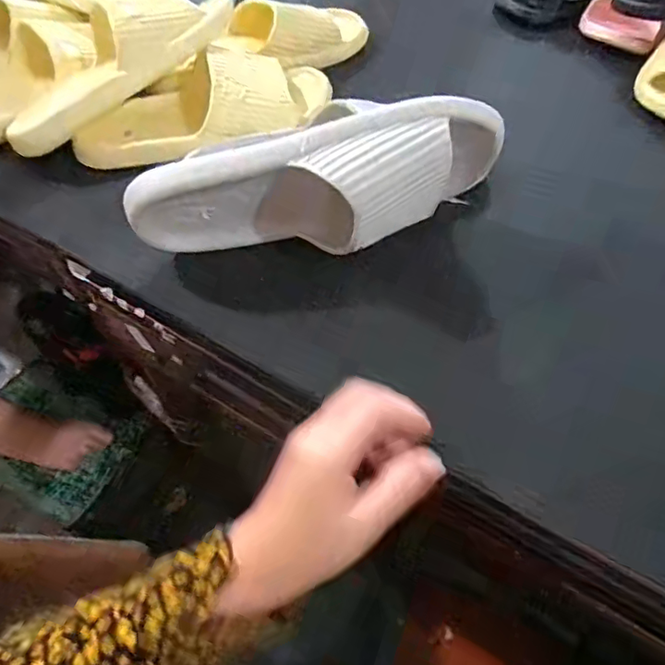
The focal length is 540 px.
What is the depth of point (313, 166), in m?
0.350
